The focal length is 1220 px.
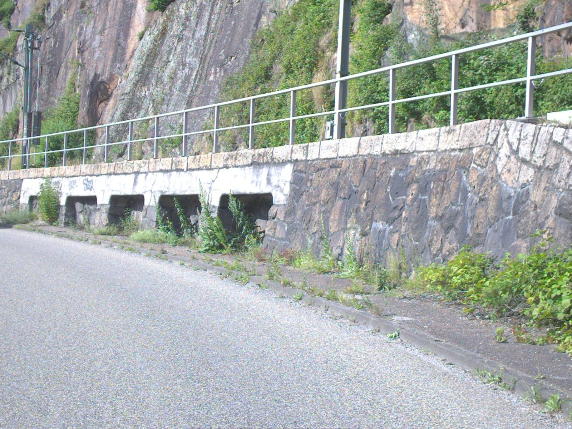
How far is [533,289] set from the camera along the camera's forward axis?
39.5ft

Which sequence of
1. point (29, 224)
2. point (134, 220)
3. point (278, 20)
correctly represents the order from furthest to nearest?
point (278, 20), point (29, 224), point (134, 220)

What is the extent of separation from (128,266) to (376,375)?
13.2m

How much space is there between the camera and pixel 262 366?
10695 millimetres

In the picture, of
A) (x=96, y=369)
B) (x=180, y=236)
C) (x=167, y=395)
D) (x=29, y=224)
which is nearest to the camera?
(x=167, y=395)

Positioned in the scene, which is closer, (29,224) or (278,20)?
(29,224)

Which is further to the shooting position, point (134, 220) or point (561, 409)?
point (134, 220)

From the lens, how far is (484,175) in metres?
15.4

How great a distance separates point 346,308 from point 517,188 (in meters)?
2.44

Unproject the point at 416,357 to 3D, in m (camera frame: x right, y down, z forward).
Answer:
(1.19, 1.29, 11.20)

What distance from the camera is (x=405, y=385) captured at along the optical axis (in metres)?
9.69

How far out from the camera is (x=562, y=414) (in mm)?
8105

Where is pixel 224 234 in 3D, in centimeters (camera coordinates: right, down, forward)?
(-125, 41, 2488)

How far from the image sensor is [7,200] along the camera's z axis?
42.7 meters

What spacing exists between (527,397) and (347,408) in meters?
1.31

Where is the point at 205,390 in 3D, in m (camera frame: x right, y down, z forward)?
(-0.62, 1.33, 9.32)

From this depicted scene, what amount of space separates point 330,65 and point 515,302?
88.8ft

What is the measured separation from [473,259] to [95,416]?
22.5 ft

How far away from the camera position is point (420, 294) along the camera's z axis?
16.1 meters

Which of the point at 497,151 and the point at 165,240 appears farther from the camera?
the point at 165,240

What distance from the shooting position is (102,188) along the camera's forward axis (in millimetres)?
33757

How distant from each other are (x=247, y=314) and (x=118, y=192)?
18182 mm

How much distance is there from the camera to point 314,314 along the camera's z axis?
14887 mm
